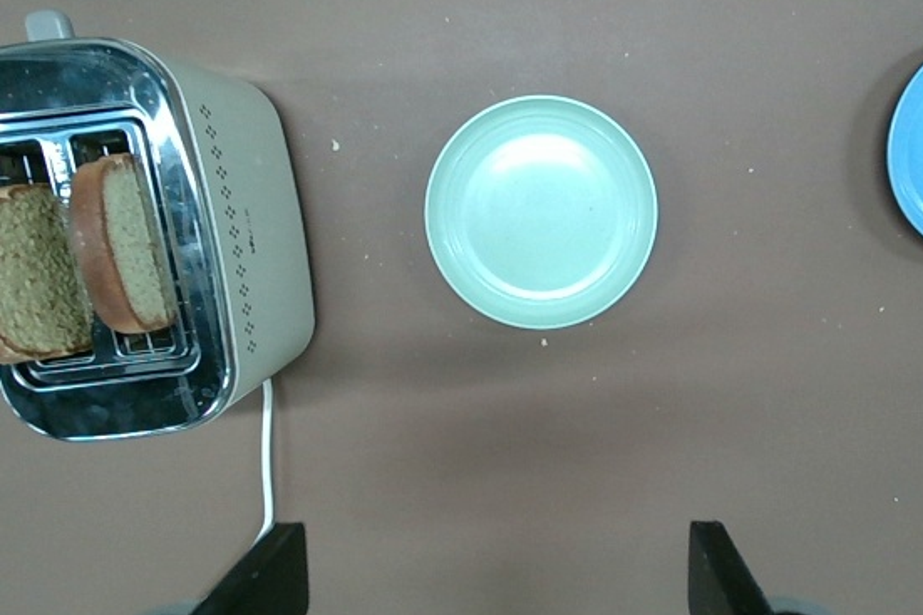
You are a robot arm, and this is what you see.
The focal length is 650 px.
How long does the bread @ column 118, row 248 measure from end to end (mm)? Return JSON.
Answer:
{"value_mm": 99}
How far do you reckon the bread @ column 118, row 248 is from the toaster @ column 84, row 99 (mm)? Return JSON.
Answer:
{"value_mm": 98}
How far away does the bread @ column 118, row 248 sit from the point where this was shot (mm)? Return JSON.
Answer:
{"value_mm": 360}
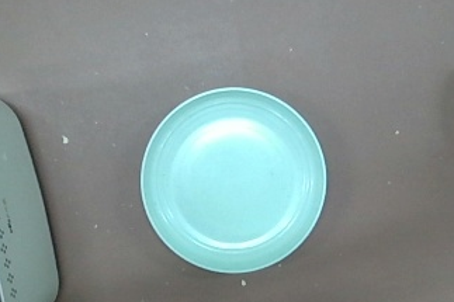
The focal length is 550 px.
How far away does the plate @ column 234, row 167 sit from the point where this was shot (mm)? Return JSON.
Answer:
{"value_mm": 598}
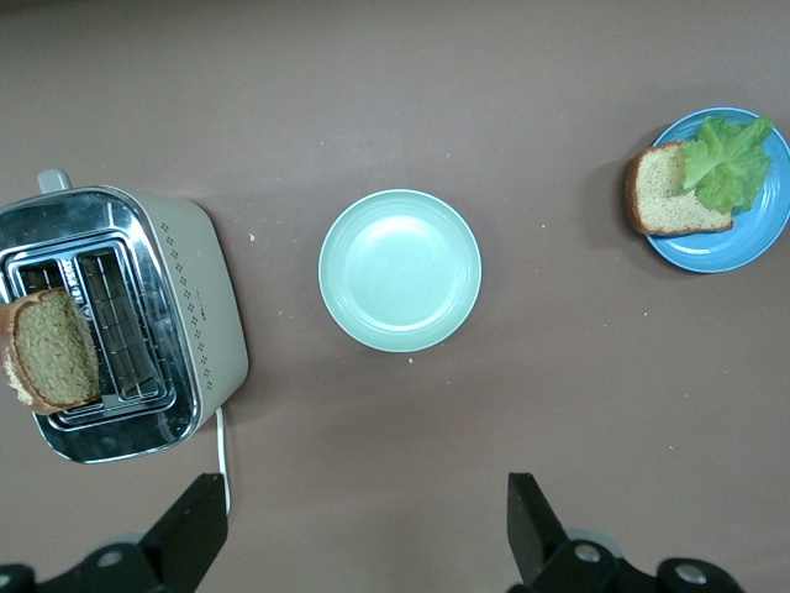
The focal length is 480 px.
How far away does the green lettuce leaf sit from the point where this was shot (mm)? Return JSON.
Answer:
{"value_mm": 560}
